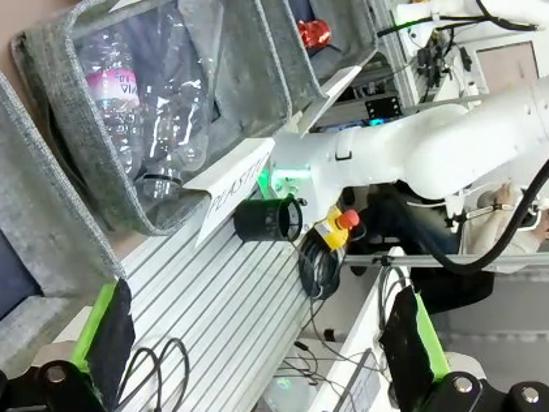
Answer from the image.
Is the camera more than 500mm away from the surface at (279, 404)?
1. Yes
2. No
1.
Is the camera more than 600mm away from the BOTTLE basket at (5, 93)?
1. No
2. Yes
1.
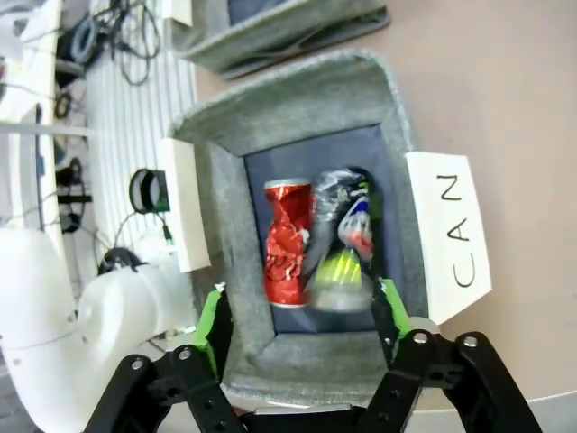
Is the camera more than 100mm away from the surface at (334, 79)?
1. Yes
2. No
1.
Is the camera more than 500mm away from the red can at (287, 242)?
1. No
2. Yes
1.
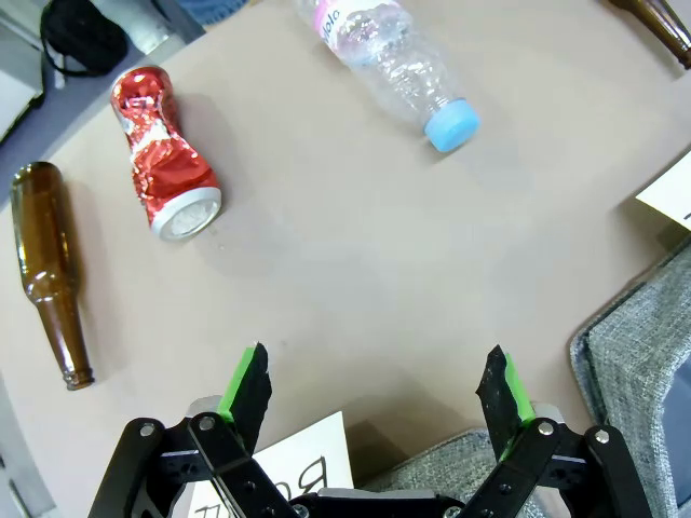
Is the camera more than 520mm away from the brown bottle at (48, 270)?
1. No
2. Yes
1.
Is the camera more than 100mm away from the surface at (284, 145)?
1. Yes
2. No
1.
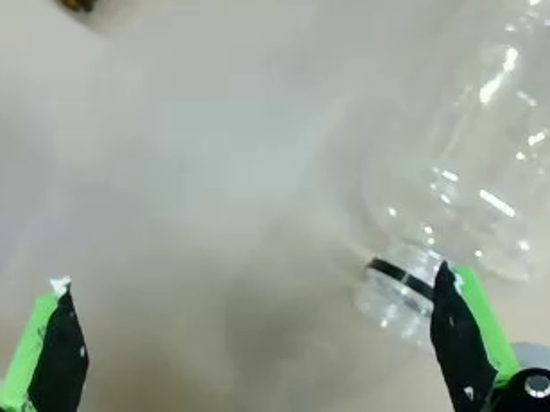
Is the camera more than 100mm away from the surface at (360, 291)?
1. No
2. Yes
2.
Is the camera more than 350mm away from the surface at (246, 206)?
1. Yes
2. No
2.
